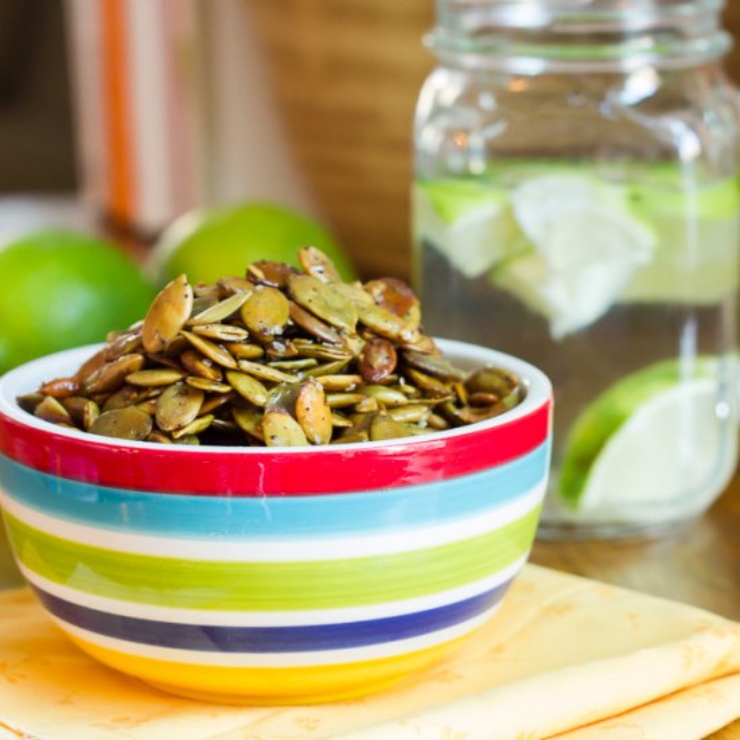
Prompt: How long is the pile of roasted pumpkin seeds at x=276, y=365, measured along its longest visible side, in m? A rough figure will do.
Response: 0.09 m.

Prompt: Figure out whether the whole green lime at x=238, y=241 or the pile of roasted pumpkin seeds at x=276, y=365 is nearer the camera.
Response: The pile of roasted pumpkin seeds.

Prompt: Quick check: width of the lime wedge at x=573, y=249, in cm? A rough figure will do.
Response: 3 cm.

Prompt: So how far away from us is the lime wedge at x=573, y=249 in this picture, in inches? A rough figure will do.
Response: 21 in.

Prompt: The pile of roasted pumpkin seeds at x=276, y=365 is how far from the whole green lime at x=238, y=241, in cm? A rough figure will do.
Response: 21 cm.

